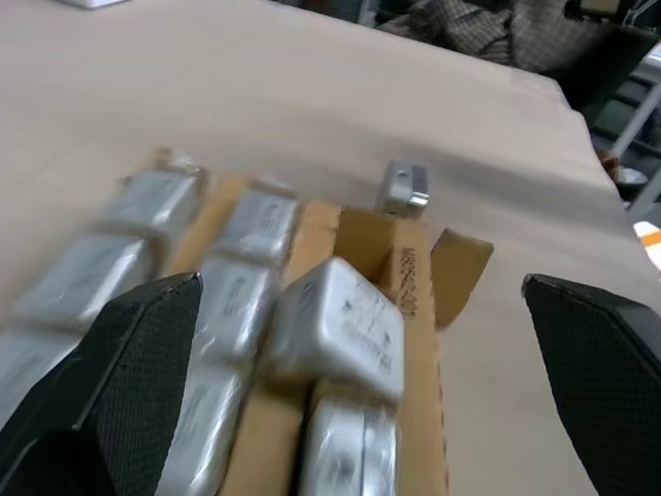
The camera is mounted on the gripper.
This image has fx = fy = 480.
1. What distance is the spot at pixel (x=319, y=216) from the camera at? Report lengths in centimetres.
Roughly 20.9cm.
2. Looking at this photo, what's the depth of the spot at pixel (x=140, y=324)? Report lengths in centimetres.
About 7.0cm.
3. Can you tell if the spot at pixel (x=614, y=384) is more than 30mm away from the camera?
Yes.
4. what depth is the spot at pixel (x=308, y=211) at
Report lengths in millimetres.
That's 211mm.
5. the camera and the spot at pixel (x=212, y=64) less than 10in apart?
No.
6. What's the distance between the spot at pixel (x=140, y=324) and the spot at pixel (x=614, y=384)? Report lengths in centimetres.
It comes to 7.3cm.
